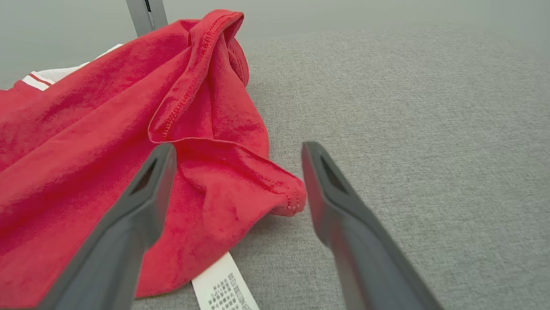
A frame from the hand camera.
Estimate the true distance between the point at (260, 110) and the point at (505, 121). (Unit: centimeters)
18.5 cm
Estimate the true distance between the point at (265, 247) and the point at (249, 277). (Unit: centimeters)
1.9 cm
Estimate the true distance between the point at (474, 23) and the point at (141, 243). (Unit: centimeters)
84.7 cm
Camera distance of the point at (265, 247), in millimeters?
184 mm
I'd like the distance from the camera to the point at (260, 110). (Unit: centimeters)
27.3 cm
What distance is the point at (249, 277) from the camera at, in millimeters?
173 mm
